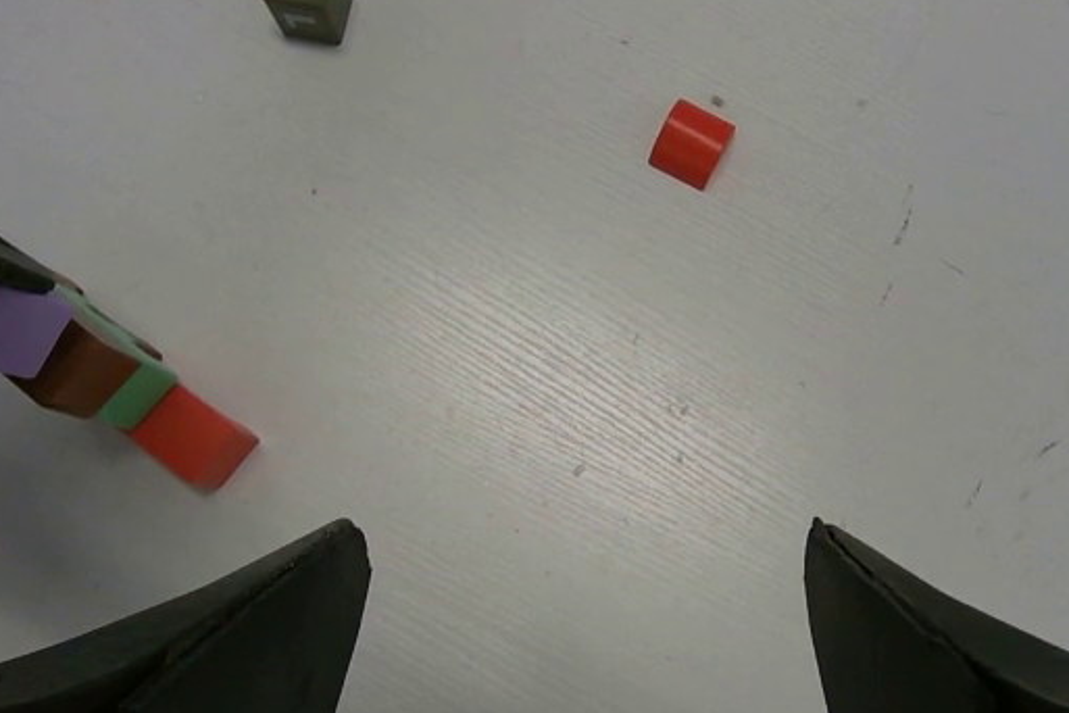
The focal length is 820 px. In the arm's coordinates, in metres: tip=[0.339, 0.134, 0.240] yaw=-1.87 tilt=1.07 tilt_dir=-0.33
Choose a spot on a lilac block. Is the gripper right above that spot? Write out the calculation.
Lilac block: pixel (5, 328)
Spot straight below the gripper: (579, 577)
Error right in the image ≈ -0.186 m
Error up in the image ≈ 0.073 m
Image right, in the arm's axes = (cos(yaw), sin(yaw)) = (cos(-1.87), sin(-1.87)) = (-0.295, -0.956)
Image up, in the arm's axes = (-sin(yaw), cos(yaw)) = (0.956, -0.295)
Move = error right · image right + error up · image up = -0.186 · (-0.295, -0.956) + 0.073 · (0.956, -0.295) = (0.125, 0.156) m
Goal = tip + move = (0.339, 0.134) + (0.125, 0.156) = (0.464, 0.290) m
Distance to move = √(0.125² + 0.156²) = 0.200 m
Lined up (within 0.02 m)? 0.200 ≥ 0.02, so no
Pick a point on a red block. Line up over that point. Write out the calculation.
Red block: pixel (186, 436)
Spot straight below the gripper: (579, 577)
Error right in the image ≈ -0.167 m
Error up in the image ≈ 0.056 m
Image right, in the arm's axes = (cos(yaw), sin(yaw)) = (cos(-1.87), sin(-1.87)) = (-0.295, -0.956)
Image up, in the arm's axes = (-sin(yaw), cos(yaw)) = (0.956, -0.295)
Move = error right · image right + error up · image up = -0.167 · (-0.295, -0.956) + 0.056 · (0.956, -0.295) = (0.103, 0.143) m
Goal = tip + move = (0.339, 0.134) + (0.103, 0.143) = (0.442, 0.277) m
Distance to move = √(0.103² + 0.143²) = 0.176 m
Lined up before the move (within 0.02 m)? 0.176 ≥ 0.02, so no
